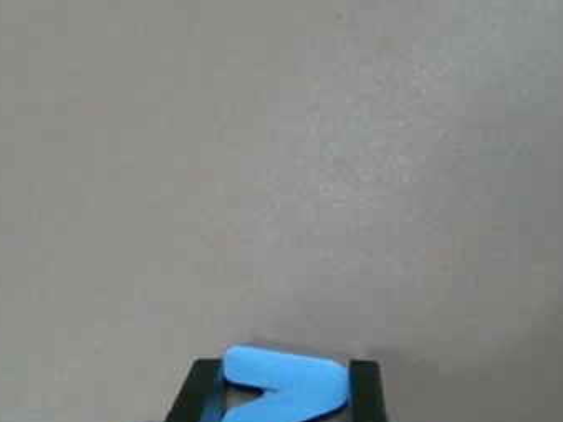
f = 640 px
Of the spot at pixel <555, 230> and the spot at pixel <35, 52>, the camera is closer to the spot at pixel <555, 230>.
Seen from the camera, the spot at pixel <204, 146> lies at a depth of 18.0 centimetres.
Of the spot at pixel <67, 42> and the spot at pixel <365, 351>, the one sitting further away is the spot at pixel <67, 42>.
